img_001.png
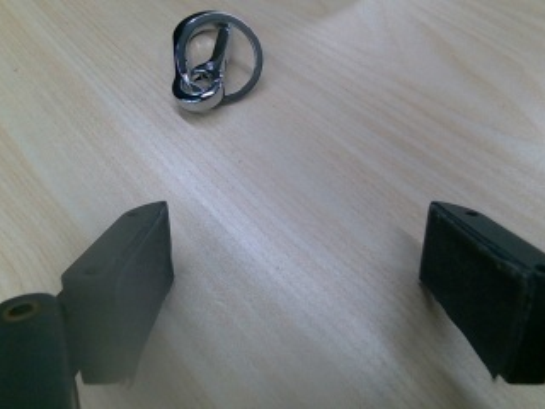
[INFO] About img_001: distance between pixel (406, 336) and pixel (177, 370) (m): 0.06
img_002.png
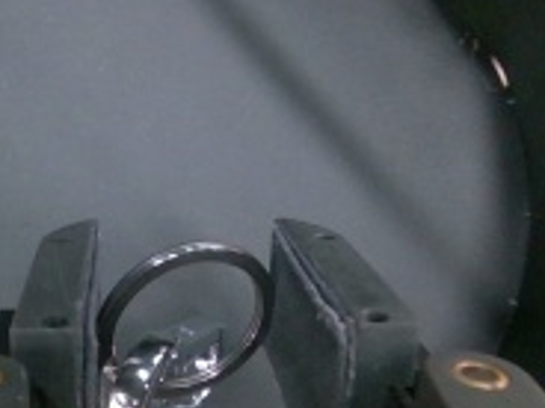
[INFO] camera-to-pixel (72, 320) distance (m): 0.07
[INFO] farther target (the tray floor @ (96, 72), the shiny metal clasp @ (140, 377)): tray floor
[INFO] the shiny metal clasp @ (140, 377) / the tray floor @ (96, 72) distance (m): 0.07
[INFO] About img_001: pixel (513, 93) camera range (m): 0.14
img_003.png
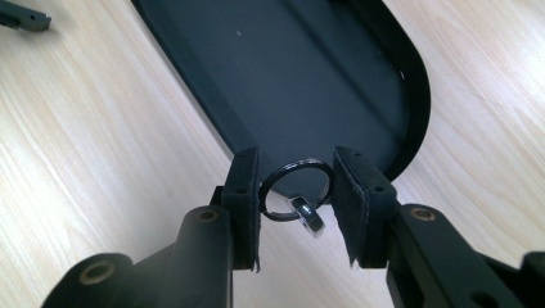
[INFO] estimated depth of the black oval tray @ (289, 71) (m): 0.23
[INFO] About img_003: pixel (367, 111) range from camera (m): 0.23
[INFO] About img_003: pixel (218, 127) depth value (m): 0.23
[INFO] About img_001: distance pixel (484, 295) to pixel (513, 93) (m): 0.10
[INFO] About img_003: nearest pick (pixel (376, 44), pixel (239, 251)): pixel (239, 251)
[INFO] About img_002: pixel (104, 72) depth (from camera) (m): 0.15
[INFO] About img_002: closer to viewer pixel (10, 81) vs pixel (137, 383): pixel (137, 383)
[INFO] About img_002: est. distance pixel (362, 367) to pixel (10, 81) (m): 0.11
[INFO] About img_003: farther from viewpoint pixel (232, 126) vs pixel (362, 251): pixel (232, 126)
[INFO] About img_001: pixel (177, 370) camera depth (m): 0.10
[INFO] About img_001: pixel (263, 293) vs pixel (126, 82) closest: pixel (263, 293)
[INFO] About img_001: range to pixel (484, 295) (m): 0.07
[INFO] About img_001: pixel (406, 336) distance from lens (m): 0.10
